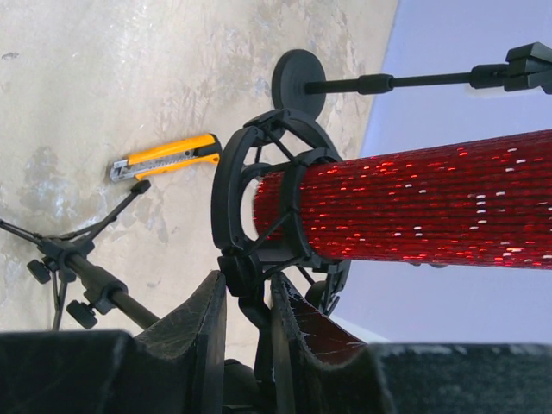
> Along the viewing direction, how far away is point [375, 264]?
Maybe 69.1 cm.
> I need to know: is point [247, 340] nearer the camera than point [464, 282] is? Write 1 for yes and 0 for no.
1
> From this vantage point, how far off is point [40, 175]?
Depth: 33.3 cm.
> I want to know how far point [534, 221] is from the camera.
Estimated at 10.3 cm.
> What distance separates point [464, 282] from point [181, 284]?
It comes to 42.8 cm.
> What's the camera depth reading for point [181, 284]?
46.9 cm from the camera.
